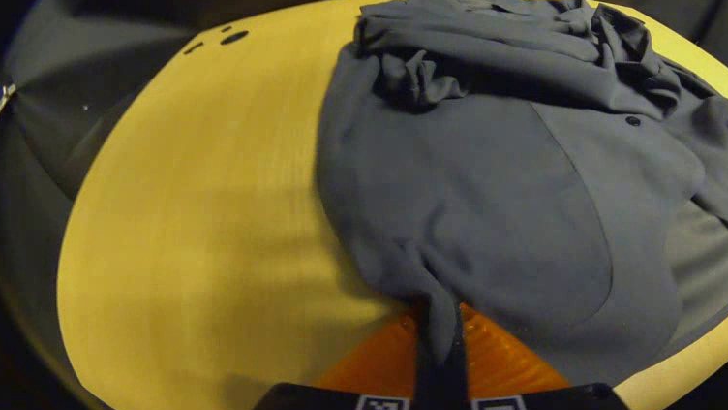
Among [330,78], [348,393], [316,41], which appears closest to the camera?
[348,393]

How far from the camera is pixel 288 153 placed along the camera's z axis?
232 millimetres

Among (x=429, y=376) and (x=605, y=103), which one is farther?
(x=605, y=103)

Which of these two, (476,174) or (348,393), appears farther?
(476,174)

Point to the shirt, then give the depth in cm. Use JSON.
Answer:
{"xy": [502, 185], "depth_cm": 17.0}

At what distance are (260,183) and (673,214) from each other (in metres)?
0.29

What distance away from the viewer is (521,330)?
120 mm

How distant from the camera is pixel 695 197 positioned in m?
0.12

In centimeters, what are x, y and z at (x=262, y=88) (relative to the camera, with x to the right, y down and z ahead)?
(-11.7, -13.7, 30.4)

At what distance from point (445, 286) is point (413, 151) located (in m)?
0.10

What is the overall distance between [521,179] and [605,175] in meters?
0.06

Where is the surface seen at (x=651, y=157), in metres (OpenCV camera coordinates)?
(0.202, -0.036, 0.148)

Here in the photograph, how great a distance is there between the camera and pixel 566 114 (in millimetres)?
194

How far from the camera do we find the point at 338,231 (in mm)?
175

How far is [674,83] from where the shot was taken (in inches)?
6.21

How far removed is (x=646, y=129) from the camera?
0.17 meters

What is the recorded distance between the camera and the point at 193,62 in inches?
16.57
